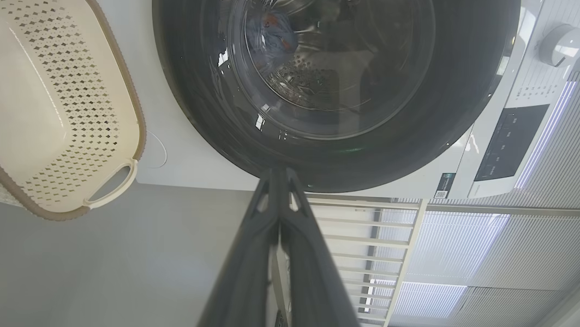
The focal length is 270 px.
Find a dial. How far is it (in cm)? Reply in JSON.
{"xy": [561, 43], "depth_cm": 32.7}
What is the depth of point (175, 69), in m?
0.389
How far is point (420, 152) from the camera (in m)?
0.398
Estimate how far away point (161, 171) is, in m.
0.566
